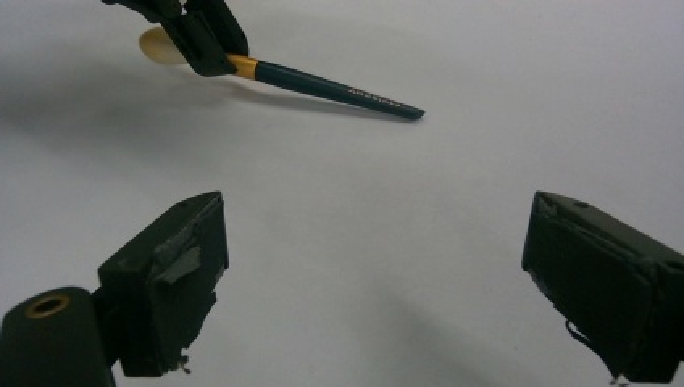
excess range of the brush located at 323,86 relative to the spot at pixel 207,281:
12.9 cm
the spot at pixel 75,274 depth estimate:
15.4 cm
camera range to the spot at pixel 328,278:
14.8 cm
